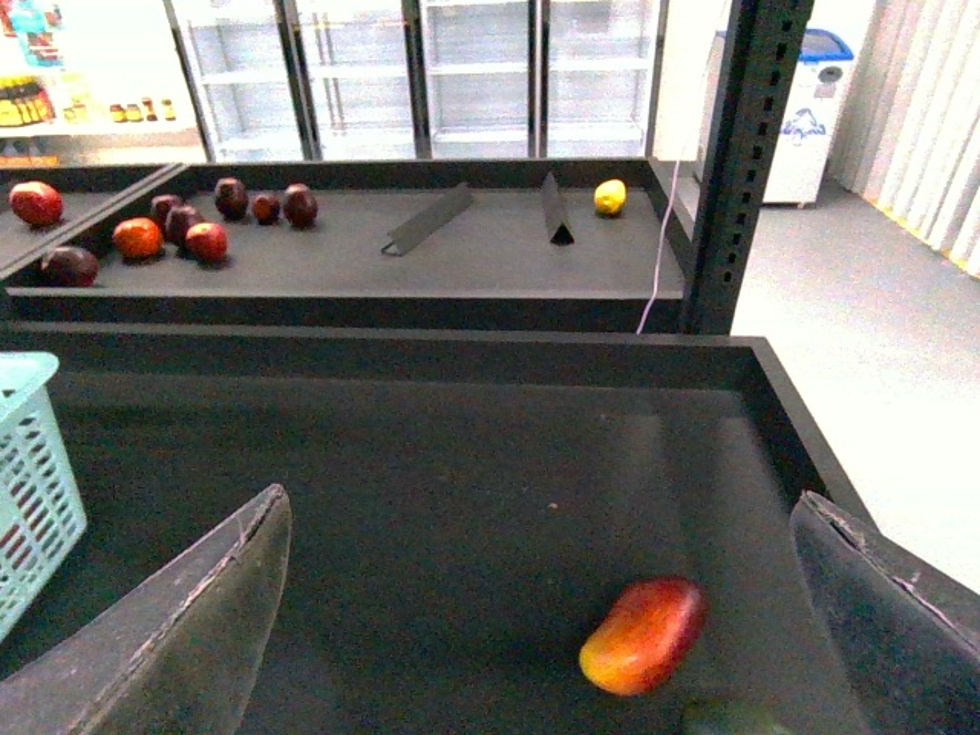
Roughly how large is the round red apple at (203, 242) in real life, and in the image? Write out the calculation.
Real size: about 7.3 cm
Edges: (187, 242), (227, 242)
Size in pixels = 227 - 187 = 40 px
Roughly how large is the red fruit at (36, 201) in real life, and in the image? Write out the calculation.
Real size: about 9.8 cm
Edges: (36, 181), (36, 225)
Size in pixels = 225 - 181 = 44 px
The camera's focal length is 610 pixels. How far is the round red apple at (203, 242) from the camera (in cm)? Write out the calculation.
Depth = focal length * real size / size in pixels = 610 * 7.3 / 40 = 111.3 cm
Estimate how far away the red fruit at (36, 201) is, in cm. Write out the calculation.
Depth = focal length * real size / size in pixels = 610 * 9.8 / 44 = 135.9 cm
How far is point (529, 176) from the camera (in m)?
1.482
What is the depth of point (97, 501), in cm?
64.0
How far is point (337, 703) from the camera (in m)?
0.466
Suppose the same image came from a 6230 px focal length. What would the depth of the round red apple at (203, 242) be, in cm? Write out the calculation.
Depth = focal length * real size / size in pixels = 6230 * 7.3 / 40 = 1137.0 cm
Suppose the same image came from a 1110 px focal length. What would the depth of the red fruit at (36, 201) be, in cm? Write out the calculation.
Depth = focal length * real size / size in pixels = 1110 * 9.8 / 44 = 247.2 cm
